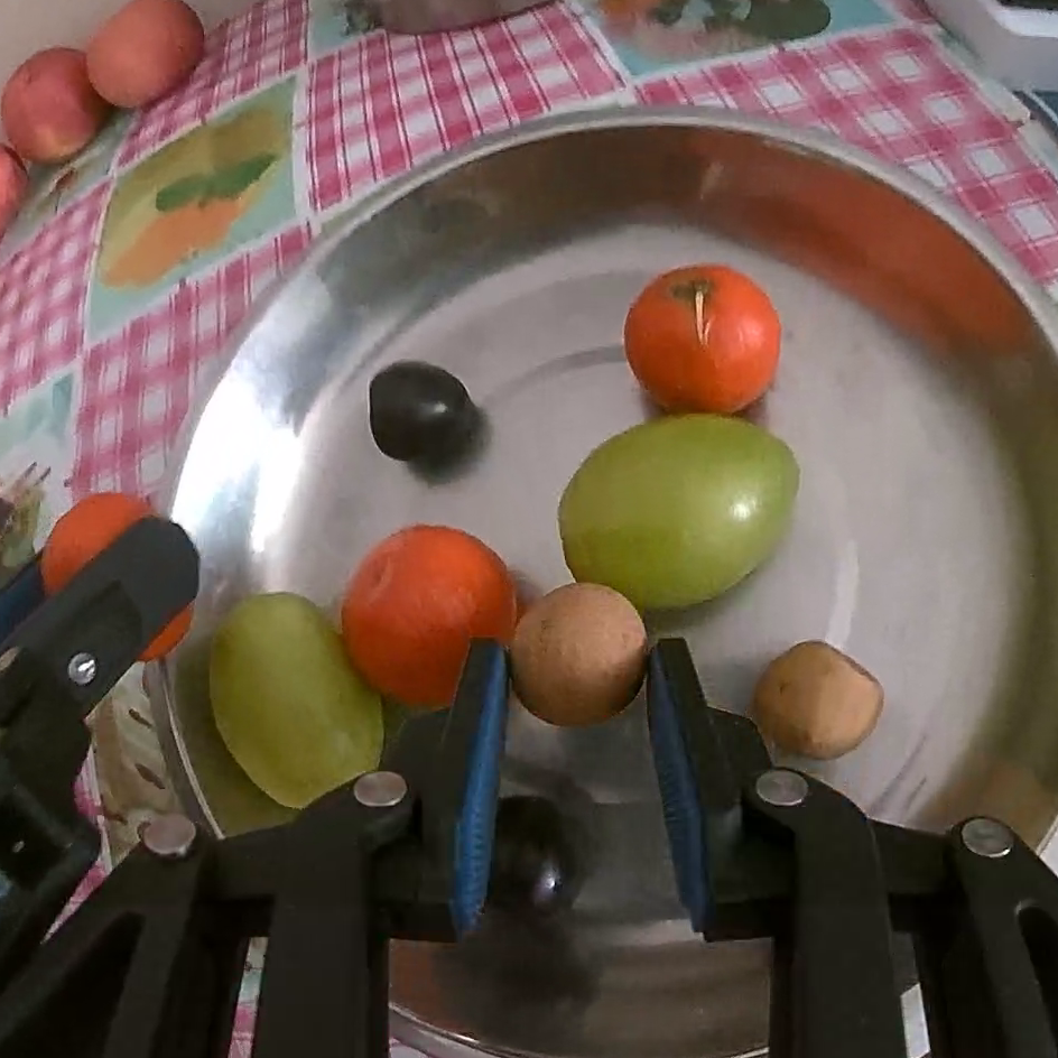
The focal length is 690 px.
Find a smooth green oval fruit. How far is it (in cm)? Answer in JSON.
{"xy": [679, 512], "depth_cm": 12.9}
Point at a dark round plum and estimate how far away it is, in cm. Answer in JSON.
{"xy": [420, 411], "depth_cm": 16.9}
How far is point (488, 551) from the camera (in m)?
0.145
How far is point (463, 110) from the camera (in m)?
0.227
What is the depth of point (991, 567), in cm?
13.6
